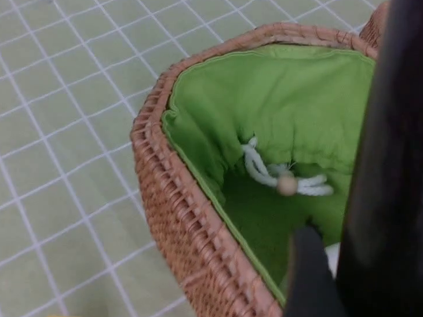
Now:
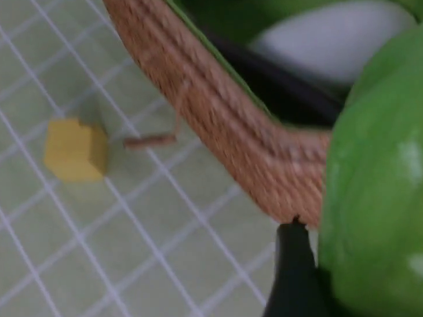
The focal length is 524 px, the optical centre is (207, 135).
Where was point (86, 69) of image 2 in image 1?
[100, 251]
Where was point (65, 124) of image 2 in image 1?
out of view
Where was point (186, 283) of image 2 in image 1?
out of view
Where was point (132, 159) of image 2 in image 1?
out of view
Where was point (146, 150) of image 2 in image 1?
out of view
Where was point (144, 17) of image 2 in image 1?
[192, 230]
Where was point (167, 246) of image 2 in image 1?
out of view
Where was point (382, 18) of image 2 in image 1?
out of view
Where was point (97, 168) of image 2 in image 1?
out of view
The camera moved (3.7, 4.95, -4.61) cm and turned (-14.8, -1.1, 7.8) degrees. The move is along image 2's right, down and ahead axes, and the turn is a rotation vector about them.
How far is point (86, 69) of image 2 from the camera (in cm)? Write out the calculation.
In image 1: (100, 251)
Lens distortion: small
With the camera's turn undone = (100, 251) rotated by (14.8, 1.1, -7.8) degrees = (120, 126)
Shift in y = 126 - 69 = 57 px
Pixels from centre = 126 - 135 = -9 px
Depth = (focal length * move down - pixels from centre * move ahead) / shift = (524 * 4.95 - (-9) * (-4.61)) / 57 = (2593.8 - 41.49) / 57 = 2552.31 / 57 = 44.8 cm
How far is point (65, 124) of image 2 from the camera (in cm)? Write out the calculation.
In image 1: out of view, so can't triangulate
Depth by eye ~ 39.3 cm
